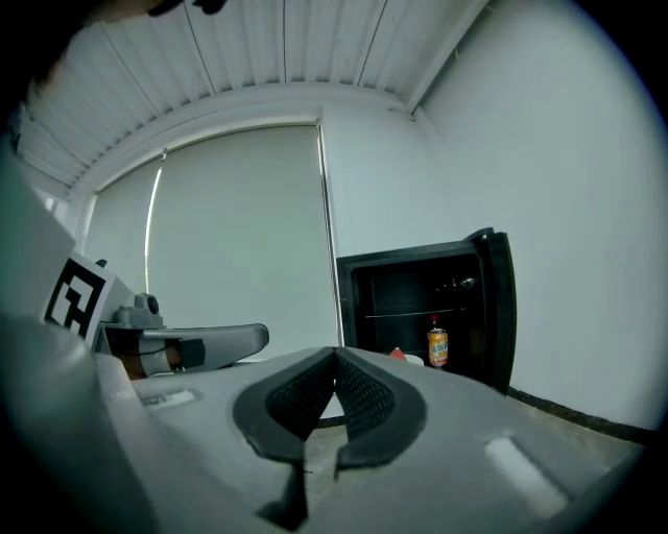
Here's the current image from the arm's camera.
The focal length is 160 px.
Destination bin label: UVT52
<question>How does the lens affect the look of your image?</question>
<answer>Strong fisheye distortion with dark corners</answer>
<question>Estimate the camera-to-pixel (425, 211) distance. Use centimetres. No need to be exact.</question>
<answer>104 centimeters.</answer>
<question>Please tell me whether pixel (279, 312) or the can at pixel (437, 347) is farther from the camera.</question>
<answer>Pixel (279, 312).</answer>
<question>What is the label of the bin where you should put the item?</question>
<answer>UVT52</answer>
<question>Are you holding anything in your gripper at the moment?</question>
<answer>No, there is nothing held between my gripper's jaws.</answer>
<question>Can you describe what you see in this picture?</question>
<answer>I see a pale room through a wide-angle lens, with my dark gripper jaws in front, an open black fridge-like cabinet holding an orange bottle, and large pale blinds or panels behind.</answer>
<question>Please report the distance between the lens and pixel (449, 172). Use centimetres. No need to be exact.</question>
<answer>108 centimeters.</answer>
